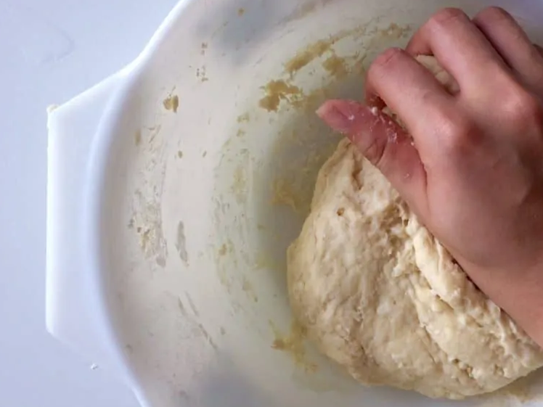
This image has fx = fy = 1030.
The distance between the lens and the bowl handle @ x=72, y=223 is 546 millimetres.
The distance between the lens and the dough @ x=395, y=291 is 620 millimetres.
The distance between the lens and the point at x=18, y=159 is 631 millimetres.
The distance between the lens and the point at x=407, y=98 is 551 millimetres.
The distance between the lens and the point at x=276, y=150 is 663 millimetres.
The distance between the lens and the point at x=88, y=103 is 536 millimetres.
